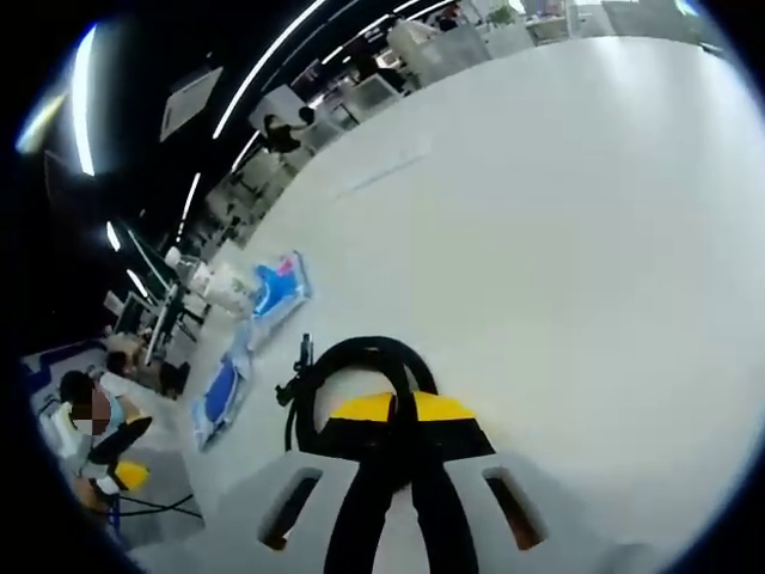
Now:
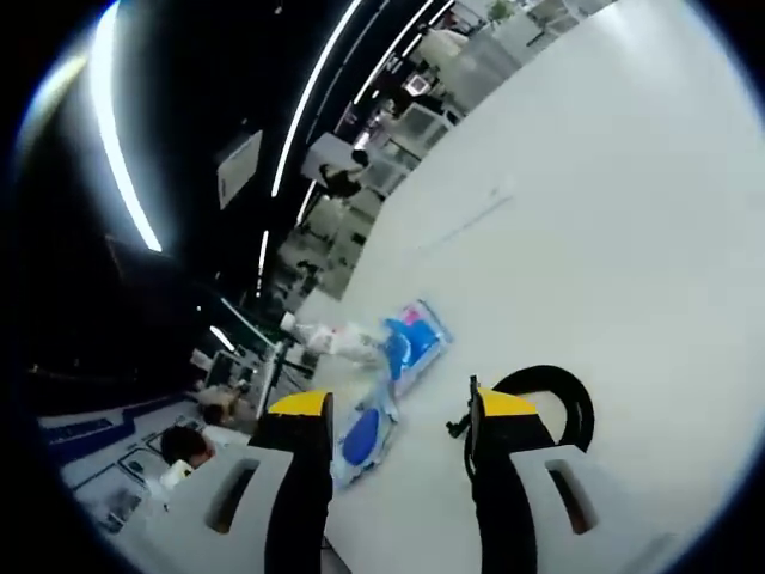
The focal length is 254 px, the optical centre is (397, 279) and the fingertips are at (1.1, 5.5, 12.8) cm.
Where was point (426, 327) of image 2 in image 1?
[293, 278]
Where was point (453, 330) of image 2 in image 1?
[315, 284]
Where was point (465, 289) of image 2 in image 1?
[340, 243]
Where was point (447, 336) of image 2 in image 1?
[307, 290]
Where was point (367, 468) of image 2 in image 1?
[219, 426]
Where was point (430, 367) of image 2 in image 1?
[285, 321]
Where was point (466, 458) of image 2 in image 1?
[288, 429]
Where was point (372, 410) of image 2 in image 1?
[229, 362]
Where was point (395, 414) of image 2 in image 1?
[242, 368]
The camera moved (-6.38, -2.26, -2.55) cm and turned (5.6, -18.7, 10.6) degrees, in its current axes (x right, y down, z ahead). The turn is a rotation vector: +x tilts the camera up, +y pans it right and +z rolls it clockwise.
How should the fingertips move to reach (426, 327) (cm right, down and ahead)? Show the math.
Match in image 1: (293, 278)
Lens distortion: too large to triangulate
Depth by eye: about 34.3 cm
Right of the camera = (x - centre x) * depth / focal length = (426 - 397) * 34.3 / 254 = 3.9 cm
Down from the camera = (y - centre y) * depth / focal length = (327 - 279) * 34.3 / 254 = 6.5 cm
Offset = (right, down, depth) - fingertips = (3.9, 6.5, 34.3) - (1.1, 5.5, 12.8) = (2.8, 1.0, 21.5) cm
Between the fingers? no
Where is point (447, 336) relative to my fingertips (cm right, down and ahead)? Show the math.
Match in image 1: (307, 290)
Lens distortion: too large to triangulate
Depth by eye: about 30.4 cm
Right of the camera: about 6.2 cm
Down from the camera: about 7.1 cm
Offset = (right, down, depth) - fingertips = (6.2, 7.1, 30.4) - (1.1, 5.5, 12.8) = (5.1, 1.6, 17.6) cm
Between the fingers? no
